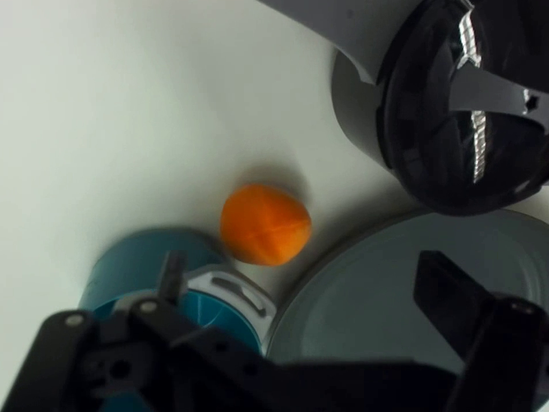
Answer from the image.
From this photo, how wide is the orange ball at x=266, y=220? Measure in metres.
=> 0.058
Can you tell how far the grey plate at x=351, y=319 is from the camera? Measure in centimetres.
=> 33.8
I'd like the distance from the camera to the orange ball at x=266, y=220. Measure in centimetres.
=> 26.3
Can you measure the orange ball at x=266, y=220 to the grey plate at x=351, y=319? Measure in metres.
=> 0.133
